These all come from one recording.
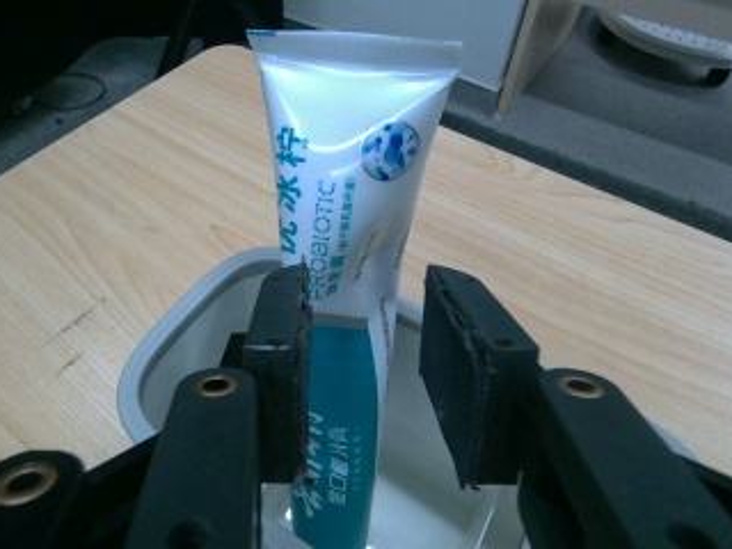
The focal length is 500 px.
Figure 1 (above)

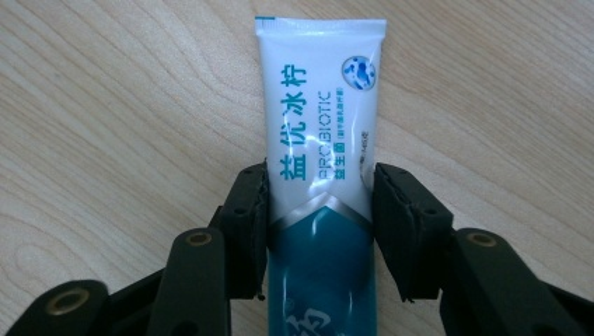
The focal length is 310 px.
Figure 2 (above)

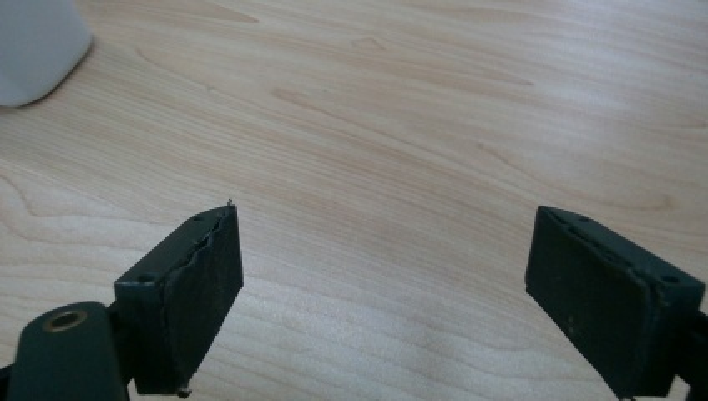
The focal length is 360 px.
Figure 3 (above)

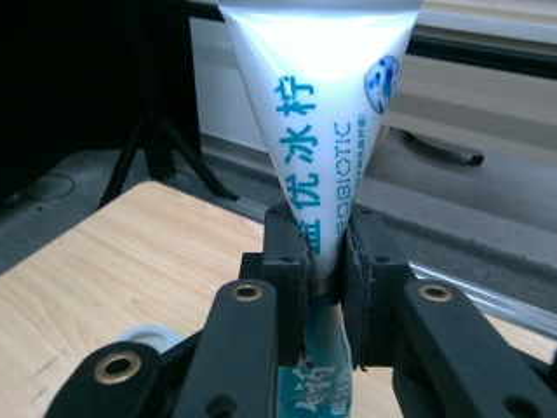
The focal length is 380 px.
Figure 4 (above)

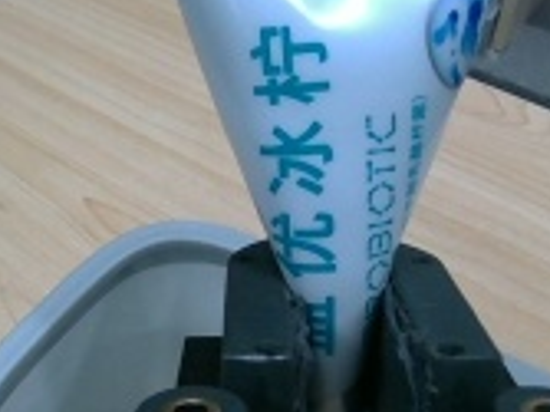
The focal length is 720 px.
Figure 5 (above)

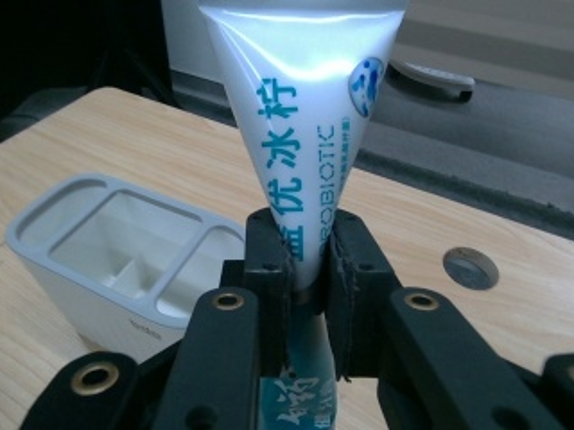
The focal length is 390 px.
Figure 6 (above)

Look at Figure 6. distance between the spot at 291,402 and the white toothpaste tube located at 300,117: 7.3 cm
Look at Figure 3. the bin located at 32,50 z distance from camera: 18.1 cm
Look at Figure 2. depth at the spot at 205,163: 11.3 cm
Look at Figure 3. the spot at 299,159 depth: 18.4 cm
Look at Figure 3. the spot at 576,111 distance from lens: 20.8 cm
